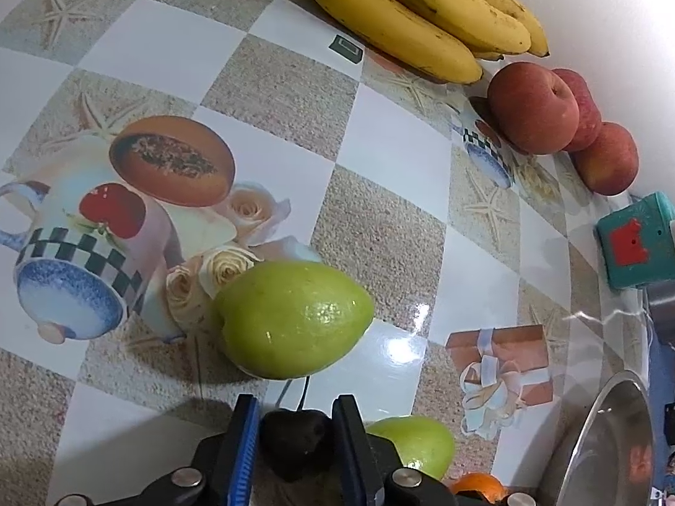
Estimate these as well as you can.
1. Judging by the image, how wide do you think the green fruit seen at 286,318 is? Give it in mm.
35 mm
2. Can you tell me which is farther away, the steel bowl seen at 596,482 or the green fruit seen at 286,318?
the steel bowl
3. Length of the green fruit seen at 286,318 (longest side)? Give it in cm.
5.1 cm
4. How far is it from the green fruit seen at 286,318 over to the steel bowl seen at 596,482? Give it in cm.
31.1 cm
